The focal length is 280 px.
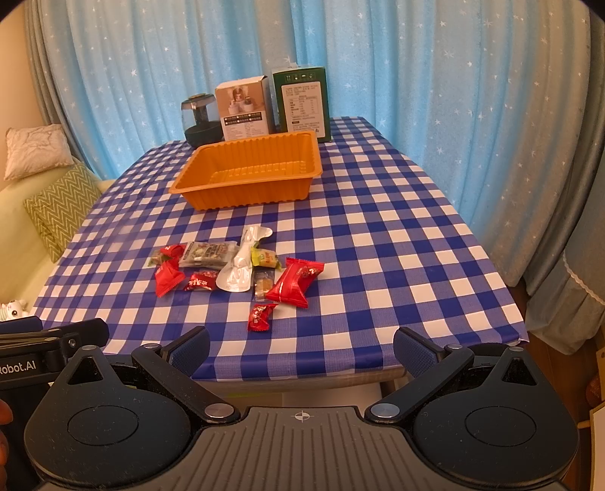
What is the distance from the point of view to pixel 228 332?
1.026 ft

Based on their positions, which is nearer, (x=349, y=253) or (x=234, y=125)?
(x=349, y=253)

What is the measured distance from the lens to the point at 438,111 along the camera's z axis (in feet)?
2.666

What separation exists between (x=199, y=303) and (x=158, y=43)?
1.141 metres

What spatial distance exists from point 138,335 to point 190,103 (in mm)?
706

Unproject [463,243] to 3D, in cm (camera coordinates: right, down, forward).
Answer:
(24.1, -2.7, 37.5)

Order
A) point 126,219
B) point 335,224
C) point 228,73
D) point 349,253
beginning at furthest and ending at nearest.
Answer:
1. point 228,73
2. point 126,219
3. point 335,224
4. point 349,253

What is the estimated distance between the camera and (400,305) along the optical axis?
314 mm

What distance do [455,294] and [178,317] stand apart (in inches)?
13.78

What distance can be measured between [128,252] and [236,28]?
0.923 m

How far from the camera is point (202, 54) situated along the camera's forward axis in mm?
814

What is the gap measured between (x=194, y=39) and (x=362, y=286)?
1092 mm

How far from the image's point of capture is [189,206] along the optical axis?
21.14 inches

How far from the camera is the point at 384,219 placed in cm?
43.7

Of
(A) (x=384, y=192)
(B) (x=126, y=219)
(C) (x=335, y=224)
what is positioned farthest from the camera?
(B) (x=126, y=219)

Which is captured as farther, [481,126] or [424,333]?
[481,126]

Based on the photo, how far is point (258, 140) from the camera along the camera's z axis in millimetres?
585

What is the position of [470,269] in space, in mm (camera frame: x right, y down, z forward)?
(229, 11, 337)

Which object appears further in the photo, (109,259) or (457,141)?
(457,141)

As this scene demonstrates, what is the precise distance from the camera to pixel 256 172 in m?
0.599

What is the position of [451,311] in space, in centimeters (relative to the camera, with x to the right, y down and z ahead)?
(17.5, 5.8, 29.6)

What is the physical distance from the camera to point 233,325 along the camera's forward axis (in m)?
0.320

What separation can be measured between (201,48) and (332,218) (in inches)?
36.37
